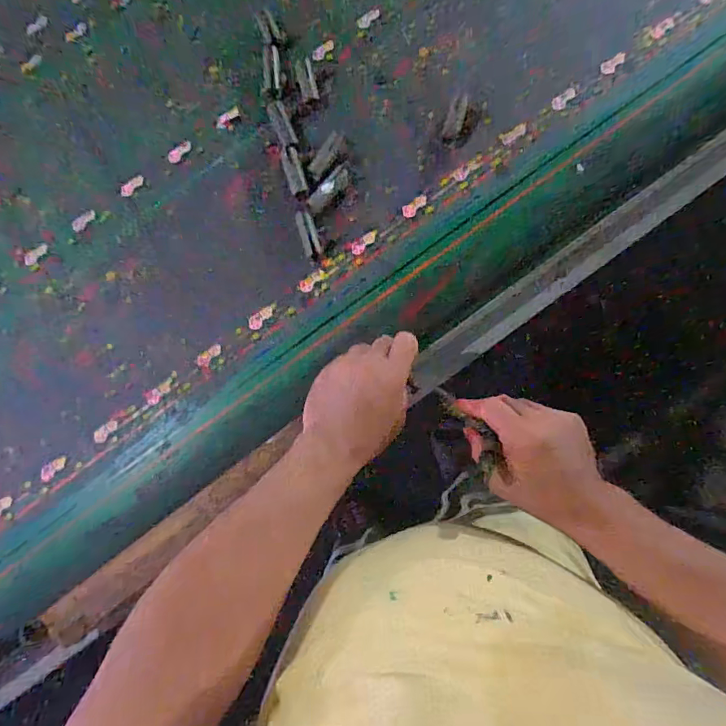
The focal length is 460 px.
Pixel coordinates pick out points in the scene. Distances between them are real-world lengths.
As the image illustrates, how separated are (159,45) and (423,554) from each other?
0.66 m

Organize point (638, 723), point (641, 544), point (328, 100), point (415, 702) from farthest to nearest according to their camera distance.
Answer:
point (328, 100)
point (641, 544)
point (415, 702)
point (638, 723)

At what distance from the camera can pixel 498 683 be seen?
248 mm

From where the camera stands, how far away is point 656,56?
56.9 centimetres

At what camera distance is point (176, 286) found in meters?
0.57

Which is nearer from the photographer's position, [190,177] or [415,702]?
[415,702]

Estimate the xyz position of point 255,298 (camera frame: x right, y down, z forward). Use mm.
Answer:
(-128, -75, 560)

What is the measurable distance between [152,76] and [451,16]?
0.39 meters

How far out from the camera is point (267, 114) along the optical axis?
598 millimetres

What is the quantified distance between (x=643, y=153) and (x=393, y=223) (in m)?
0.30

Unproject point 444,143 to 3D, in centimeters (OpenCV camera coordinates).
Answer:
(10.0, -26.8, 57.9)

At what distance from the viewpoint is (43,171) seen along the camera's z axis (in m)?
0.56

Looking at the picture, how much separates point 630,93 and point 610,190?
0.410ft

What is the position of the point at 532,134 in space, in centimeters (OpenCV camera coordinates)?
(20.4, -27.4, 56.5)

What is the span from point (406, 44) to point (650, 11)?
1.000 feet

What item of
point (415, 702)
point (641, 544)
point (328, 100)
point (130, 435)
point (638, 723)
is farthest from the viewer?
point (328, 100)

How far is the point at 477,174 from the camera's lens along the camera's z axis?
0.57 metres

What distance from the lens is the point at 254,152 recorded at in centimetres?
59.9

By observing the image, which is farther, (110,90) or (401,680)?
(110,90)

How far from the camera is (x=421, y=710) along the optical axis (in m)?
0.24

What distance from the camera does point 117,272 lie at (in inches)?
22.87

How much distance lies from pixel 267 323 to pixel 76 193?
28.7cm

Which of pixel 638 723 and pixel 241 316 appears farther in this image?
pixel 241 316
